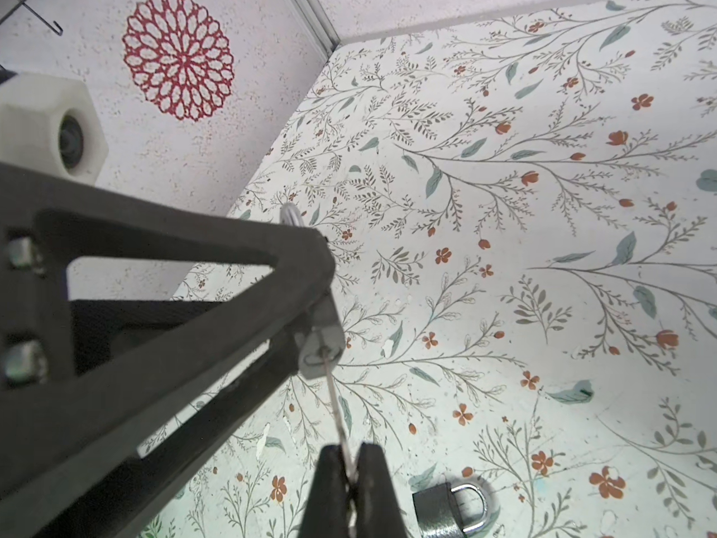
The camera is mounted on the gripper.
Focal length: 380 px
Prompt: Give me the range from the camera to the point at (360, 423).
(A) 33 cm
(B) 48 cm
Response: A

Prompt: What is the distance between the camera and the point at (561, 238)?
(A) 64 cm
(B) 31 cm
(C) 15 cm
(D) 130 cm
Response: B

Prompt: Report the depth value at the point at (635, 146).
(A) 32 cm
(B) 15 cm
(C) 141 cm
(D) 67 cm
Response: A

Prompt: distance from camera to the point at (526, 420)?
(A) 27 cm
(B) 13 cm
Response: A

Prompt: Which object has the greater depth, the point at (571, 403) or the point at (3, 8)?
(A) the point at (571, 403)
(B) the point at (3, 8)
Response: B

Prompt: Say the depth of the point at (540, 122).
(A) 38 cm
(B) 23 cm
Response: A

